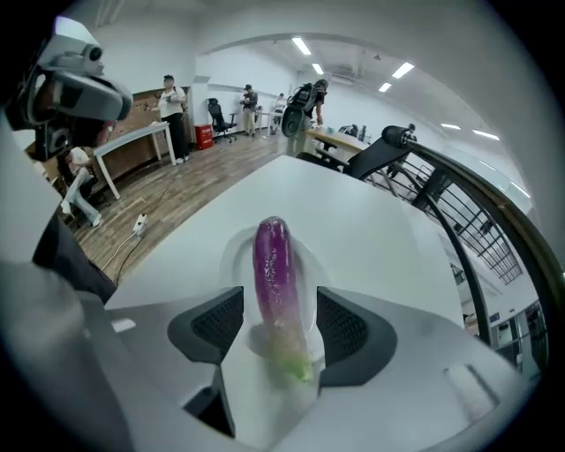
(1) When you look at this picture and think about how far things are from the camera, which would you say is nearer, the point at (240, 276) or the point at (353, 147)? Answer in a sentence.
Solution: The point at (240, 276) is closest.
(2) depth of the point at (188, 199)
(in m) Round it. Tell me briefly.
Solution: Roughly 1.39m.
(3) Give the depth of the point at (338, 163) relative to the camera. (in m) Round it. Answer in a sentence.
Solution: It's roughly 0.79m from the lens.
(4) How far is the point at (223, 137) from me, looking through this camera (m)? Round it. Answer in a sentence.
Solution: I'd estimate 3.20m.
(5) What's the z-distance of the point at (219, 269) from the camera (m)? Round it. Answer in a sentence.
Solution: The depth is 0.16m.
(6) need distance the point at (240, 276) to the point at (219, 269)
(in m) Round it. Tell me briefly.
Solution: Approximately 0.03m.
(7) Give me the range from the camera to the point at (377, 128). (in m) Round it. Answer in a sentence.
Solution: I'd say 4.38m.
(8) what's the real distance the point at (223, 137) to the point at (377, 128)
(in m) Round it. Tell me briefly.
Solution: roughly 6.21m
